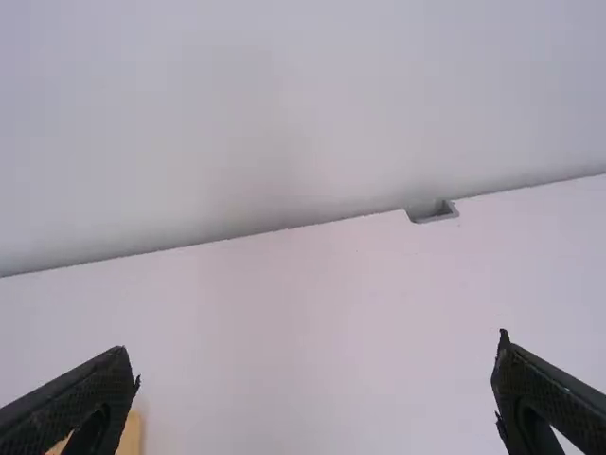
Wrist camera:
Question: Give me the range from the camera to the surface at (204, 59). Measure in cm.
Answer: That's 33.8 cm.

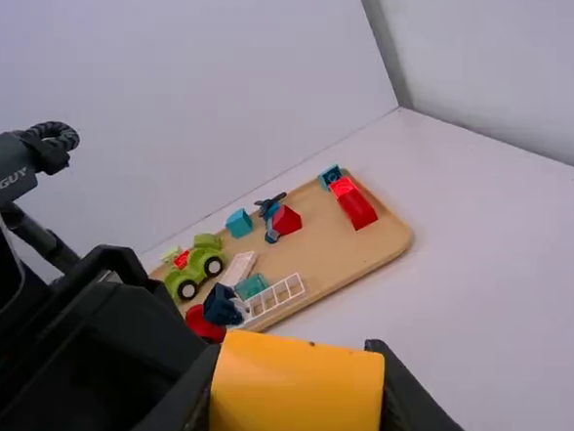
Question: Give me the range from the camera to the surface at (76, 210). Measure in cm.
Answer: That's 71.5 cm.

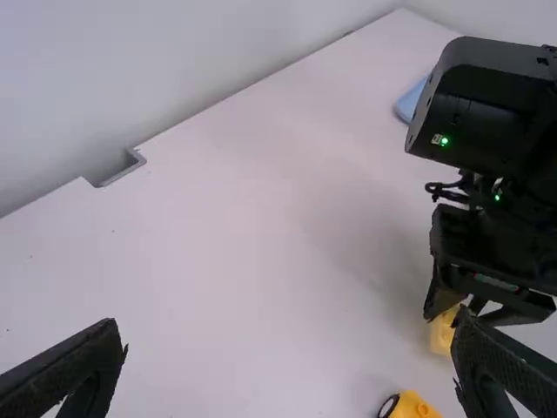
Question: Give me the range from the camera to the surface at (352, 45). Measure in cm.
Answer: That's 67.3 cm.

